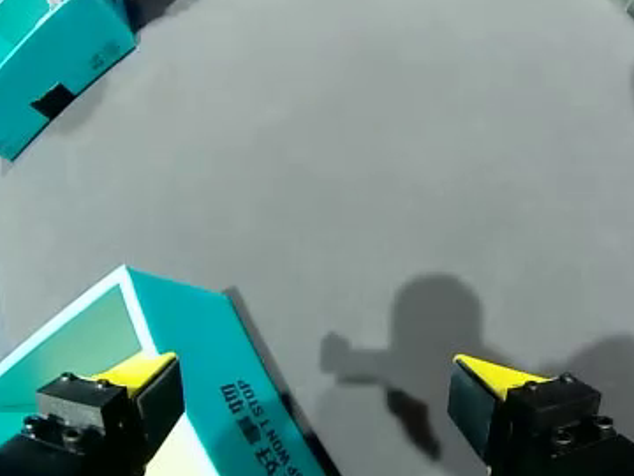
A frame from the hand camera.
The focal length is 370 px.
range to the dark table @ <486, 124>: 0.315 meters
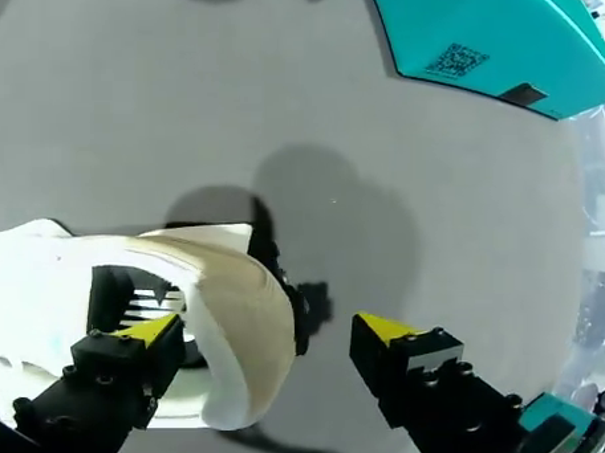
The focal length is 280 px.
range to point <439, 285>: 0.203 meters
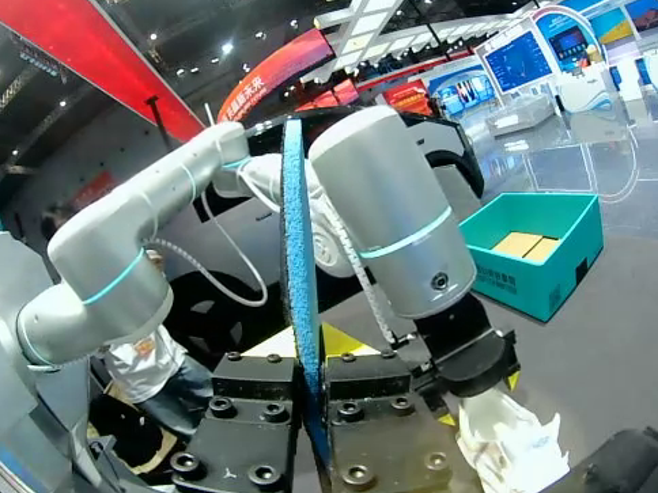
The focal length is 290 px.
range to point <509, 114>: 5.089 meters
